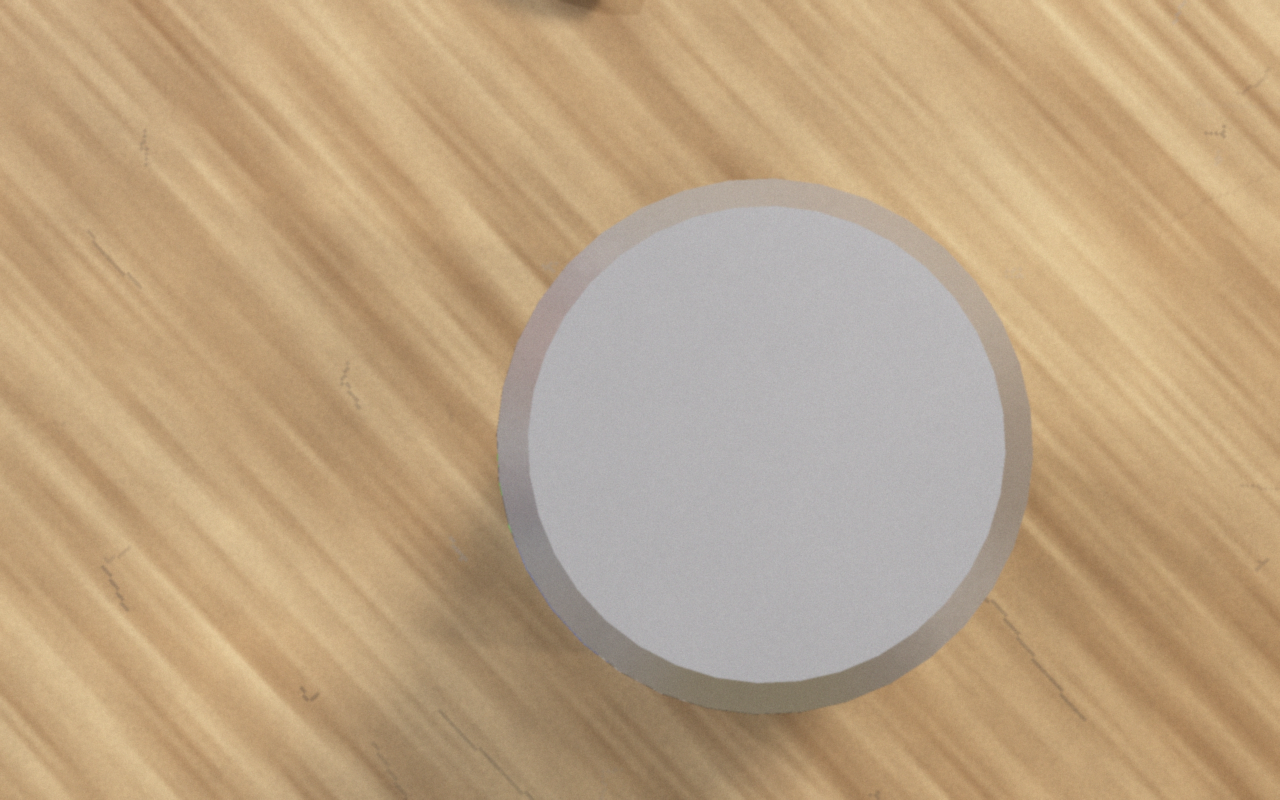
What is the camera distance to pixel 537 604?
412 millimetres

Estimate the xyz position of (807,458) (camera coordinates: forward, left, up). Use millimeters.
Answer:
(292, -20, -7)

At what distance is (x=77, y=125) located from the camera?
0.418 metres

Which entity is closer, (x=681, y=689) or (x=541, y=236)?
(x=681, y=689)

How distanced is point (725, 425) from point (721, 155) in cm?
13.3

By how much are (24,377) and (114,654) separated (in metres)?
0.050

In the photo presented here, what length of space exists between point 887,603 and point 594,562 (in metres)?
0.036

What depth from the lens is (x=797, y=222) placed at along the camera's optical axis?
294 mm

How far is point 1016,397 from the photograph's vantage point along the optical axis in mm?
295

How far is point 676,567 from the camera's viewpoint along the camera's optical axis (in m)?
0.291

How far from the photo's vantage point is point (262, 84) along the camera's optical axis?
0.418 metres

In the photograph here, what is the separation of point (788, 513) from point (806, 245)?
0.107 feet

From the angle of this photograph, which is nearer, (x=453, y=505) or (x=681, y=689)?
(x=681, y=689)

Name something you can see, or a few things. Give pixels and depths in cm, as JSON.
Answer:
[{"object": "can", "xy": [764, 446], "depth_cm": 29.2}]

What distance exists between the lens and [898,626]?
291 millimetres

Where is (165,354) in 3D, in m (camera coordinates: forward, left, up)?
(0.415, 0.082, 0.008)

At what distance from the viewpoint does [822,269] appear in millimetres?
293
